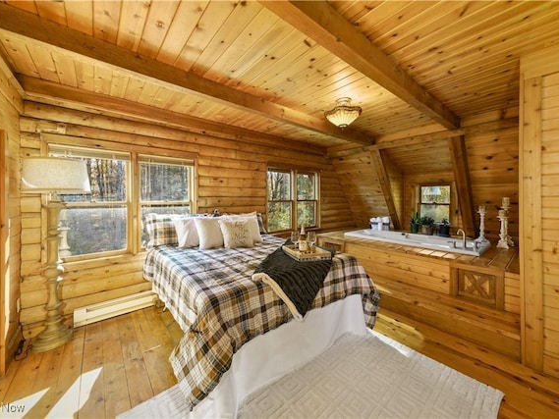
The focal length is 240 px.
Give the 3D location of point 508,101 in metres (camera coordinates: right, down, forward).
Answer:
(2.51, -1.18, 2.61)

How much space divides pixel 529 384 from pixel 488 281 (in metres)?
0.88

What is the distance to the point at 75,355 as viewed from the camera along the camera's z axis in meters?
2.10

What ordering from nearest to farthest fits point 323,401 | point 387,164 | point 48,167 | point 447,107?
point 323,401, point 48,167, point 447,107, point 387,164

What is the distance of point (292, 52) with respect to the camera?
1.78 meters

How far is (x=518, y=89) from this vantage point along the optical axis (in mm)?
2348

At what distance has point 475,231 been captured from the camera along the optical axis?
3914 millimetres

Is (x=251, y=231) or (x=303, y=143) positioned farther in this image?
(x=303, y=143)

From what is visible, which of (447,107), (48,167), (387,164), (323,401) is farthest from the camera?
(387,164)

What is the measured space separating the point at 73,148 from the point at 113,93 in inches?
30.1

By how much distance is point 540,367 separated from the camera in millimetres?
1824

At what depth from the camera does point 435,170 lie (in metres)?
4.26

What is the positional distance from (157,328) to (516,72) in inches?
160

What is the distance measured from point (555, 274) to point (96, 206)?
4.31 metres

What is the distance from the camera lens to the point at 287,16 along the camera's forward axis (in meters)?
1.20

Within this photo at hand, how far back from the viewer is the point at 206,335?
139 cm

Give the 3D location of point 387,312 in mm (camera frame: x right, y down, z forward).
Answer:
(1254, 1195, 2789)

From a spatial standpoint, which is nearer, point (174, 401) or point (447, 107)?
point (174, 401)

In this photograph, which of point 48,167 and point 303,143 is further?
point 303,143

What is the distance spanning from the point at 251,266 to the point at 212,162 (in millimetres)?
2073

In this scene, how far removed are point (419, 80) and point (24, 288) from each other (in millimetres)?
4227

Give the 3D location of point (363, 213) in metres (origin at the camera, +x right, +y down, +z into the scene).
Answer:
(1.91, 0.09, 5.45)

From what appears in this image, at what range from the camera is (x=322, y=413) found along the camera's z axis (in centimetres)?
151
